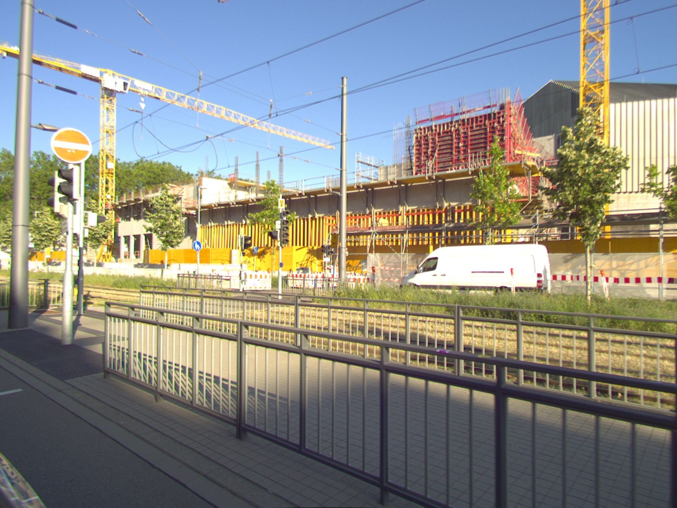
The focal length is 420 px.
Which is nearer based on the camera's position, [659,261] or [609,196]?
[609,196]

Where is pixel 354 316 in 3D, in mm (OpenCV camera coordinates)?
(447, 1732, 12198)

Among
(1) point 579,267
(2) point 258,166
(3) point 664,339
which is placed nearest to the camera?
(3) point 664,339

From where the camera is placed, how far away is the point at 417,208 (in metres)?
32.6

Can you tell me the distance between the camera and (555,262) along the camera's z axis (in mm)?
17390

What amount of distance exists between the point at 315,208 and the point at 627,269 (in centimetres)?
2385

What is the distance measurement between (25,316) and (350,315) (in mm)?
7790

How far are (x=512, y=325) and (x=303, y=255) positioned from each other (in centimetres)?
2386

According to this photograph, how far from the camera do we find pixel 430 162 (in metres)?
29.1

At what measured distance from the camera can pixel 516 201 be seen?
21.9 meters

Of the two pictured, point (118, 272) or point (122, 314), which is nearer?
point (122, 314)

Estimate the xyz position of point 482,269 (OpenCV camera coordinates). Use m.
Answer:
(6.46, 0.66, 19.06)

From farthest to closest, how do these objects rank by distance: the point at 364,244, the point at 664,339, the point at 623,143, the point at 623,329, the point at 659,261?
the point at 364,244 > the point at 659,261 > the point at 623,143 > the point at 623,329 > the point at 664,339

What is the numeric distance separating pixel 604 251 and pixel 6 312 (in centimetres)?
2523

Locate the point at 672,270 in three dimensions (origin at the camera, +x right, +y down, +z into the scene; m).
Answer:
(15.96, 0.77, 20.47)

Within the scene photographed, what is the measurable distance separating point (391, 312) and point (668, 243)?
52.8ft

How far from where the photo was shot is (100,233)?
33129 millimetres

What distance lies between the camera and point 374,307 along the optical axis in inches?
547

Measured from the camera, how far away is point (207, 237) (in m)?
49.6

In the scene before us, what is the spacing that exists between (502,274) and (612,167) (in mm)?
7242

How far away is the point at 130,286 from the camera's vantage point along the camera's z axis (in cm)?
2544

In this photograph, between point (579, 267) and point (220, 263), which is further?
point (220, 263)

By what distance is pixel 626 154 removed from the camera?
1172cm
